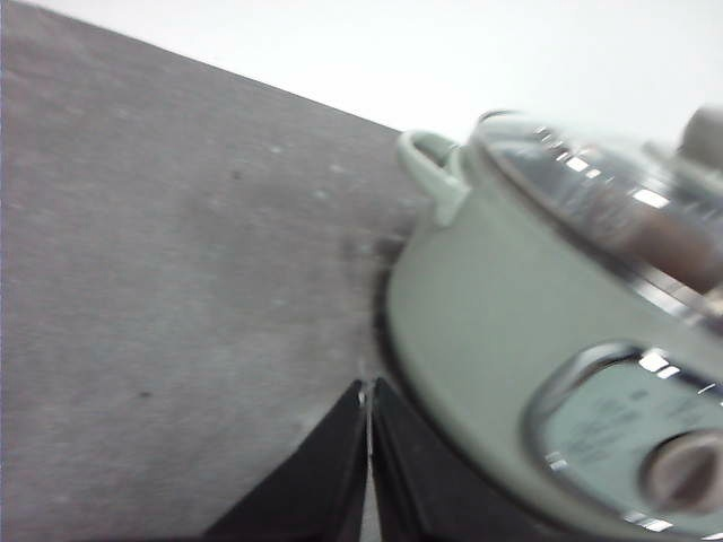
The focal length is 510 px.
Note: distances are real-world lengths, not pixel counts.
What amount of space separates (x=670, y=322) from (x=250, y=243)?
272 millimetres

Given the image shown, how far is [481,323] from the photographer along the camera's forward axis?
0.242 m

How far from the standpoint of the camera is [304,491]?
0.209 ft

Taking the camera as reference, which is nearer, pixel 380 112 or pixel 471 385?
pixel 471 385

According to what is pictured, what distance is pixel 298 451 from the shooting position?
7.5 cm

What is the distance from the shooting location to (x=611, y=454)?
0.210 metres

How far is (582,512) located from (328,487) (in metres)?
0.212

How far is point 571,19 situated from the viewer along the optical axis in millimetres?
670

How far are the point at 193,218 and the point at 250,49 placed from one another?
388 mm

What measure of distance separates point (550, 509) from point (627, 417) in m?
0.069

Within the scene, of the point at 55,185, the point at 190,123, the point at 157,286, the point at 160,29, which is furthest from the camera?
the point at 160,29

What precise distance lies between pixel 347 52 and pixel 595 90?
0.354 meters

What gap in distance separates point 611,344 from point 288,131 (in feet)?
1.500

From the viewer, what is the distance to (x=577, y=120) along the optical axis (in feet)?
2.479

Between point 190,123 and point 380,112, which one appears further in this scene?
point 380,112

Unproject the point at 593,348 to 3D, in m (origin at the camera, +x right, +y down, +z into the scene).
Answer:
(0.087, 0.031, 0.207)

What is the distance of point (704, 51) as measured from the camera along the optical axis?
27.69 inches

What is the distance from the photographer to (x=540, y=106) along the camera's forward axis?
0.740m

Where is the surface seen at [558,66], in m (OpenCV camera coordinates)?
(0.250, -0.280, 0.707)

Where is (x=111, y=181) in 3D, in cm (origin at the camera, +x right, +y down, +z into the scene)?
(-19.0, -6.4, 37.0)

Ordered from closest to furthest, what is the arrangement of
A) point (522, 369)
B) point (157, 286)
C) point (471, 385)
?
point (522, 369) < point (471, 385) < point (157, 286)

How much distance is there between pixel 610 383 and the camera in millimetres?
203
